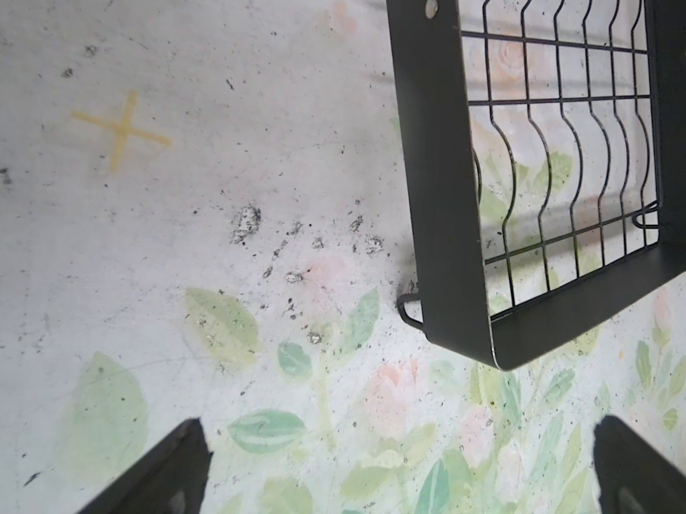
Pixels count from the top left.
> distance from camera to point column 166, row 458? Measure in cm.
8.8 cm
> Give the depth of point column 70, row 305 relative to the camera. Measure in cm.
17.1 cm
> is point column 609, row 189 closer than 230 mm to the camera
No
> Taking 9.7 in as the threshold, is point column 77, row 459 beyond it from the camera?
No
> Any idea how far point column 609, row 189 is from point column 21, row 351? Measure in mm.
391 mm
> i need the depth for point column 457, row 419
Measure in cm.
26.1 cm
